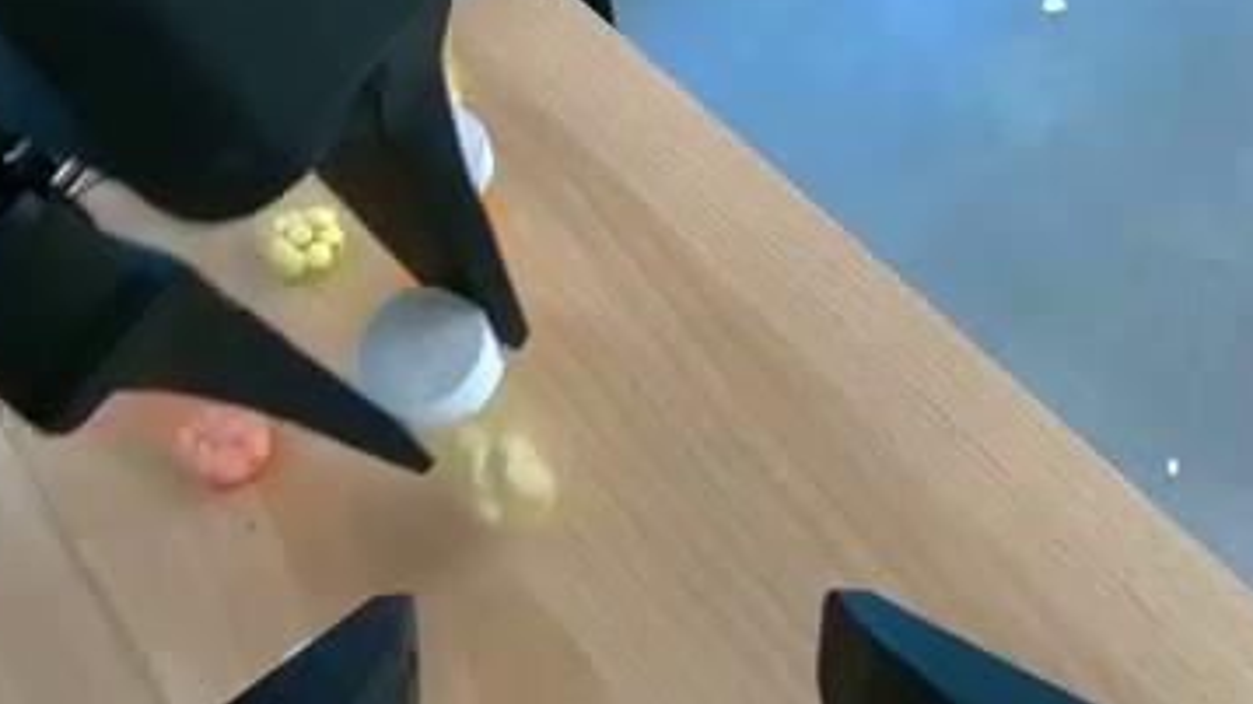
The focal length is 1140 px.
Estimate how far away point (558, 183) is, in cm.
30.4
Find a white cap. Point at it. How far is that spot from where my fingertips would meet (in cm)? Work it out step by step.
Where the fingertips would meet: at (639, 636), depth ≈ 10.9 cm
White cap: at (425, 359), depth ≈ 20.8 cm
Ahead = object depth − fingertip depth = 20.8 − 10.9 = 9.9 cm
Right of the fingertips ≈ -3.0 cm
Down from the fingertips ≈ -3.4 cm
Distance = √(ahead² + right² + down²) = √(9.9² + (-3.0)² + (-3.4)²) = 10.9 cm
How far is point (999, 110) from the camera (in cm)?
152.5
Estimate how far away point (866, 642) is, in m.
0.093
